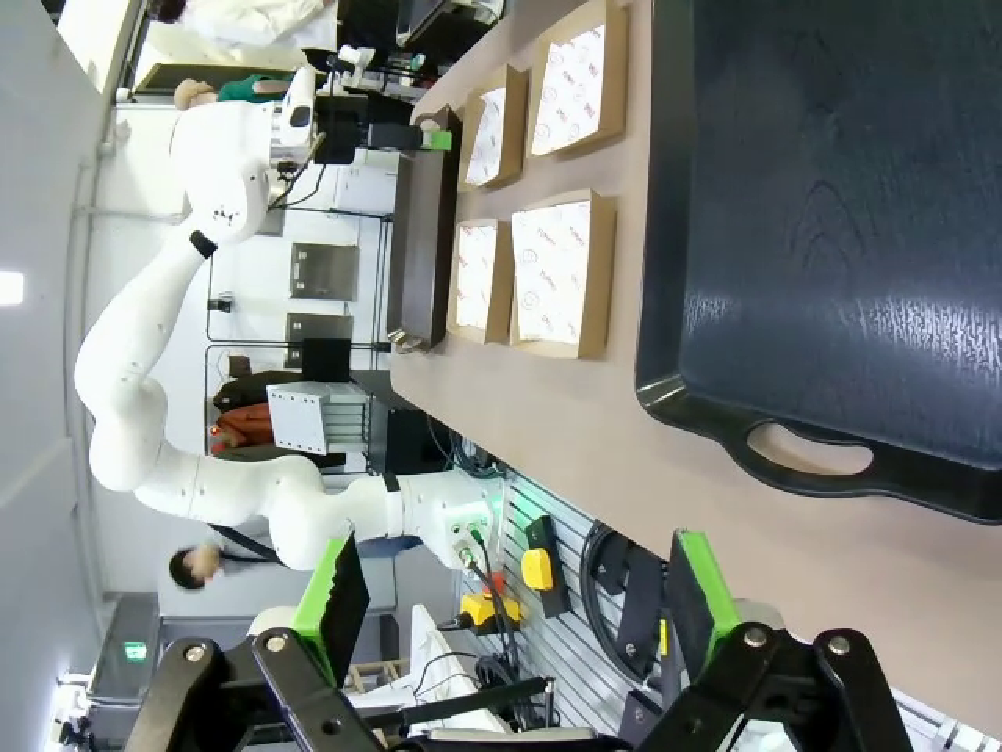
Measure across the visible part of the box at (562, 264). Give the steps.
Physical span ~ 15.2 cm
Opposite edges: (561, 356), (564, 194)
Span in pixels = sqrt((564 - 561)**2 + (356 - 194)**2) = 162 px
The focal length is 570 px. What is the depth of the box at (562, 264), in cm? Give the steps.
Depth = focal length * physical span / span in pixels = 570 * 15.2 / 162 = 53.5 cm
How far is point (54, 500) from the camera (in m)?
2.879
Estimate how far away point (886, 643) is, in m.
0.236
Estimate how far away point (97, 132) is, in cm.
311.4
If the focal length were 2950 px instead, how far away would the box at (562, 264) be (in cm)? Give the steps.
Depth = focal length * physical span / span in pixels = 2950 * 15.2 / 162 = 276.8 cm
